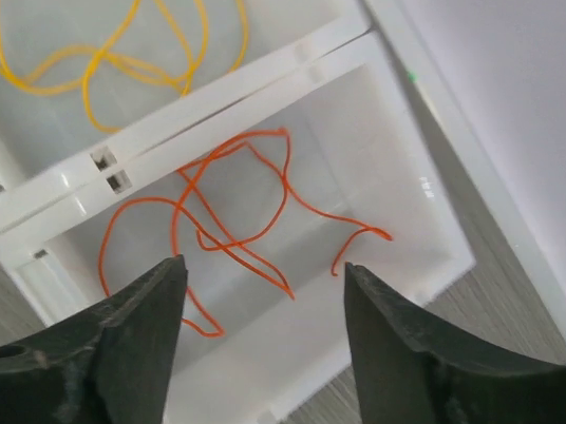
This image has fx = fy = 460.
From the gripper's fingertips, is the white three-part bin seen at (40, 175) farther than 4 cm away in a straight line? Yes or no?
yes

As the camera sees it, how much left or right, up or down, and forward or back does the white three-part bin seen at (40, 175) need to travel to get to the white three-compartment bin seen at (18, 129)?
3.8 cm to the left, then 2.7 cm up, then 5.4 cm forward

